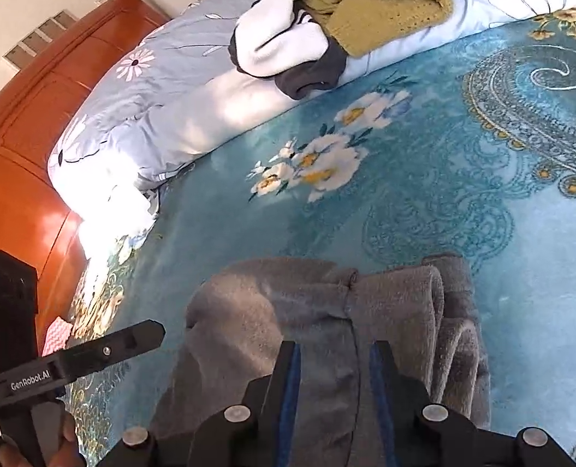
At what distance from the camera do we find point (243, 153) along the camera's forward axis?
508mm

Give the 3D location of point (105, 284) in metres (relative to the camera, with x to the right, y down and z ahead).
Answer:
(-0.417, 0.103, 0.670)

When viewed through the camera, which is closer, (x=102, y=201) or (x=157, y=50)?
(x=102, y=201)

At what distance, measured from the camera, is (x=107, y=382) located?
43.6 cm

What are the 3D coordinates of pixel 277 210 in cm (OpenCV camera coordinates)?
(-1.2, -2.6, 36.8)

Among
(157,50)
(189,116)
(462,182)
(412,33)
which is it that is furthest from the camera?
(157,50)

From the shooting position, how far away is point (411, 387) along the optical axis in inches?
3.32

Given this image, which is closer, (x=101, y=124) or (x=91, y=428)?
(x=91, y=428)

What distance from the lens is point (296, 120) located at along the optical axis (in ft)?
1.496

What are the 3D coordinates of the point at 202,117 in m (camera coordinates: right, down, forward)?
(-0.149, -0.197, 0.533)

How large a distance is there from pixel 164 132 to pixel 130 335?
482mm

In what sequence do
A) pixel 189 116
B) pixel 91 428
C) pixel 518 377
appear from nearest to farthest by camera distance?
pixel 518 377
pixel 91 428
pixel 189 116

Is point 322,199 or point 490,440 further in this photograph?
point 322,199

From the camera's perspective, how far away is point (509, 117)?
224 millimetres

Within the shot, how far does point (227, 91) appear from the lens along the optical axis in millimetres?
510

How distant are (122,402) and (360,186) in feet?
1.352

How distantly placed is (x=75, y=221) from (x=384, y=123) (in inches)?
37.38

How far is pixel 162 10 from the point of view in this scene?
1.540 m

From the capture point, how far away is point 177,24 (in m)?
0.962

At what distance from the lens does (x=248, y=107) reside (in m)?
0.490

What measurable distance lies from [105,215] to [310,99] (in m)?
0.607

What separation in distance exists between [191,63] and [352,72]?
2.112ft

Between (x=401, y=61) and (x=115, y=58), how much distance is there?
1.212m
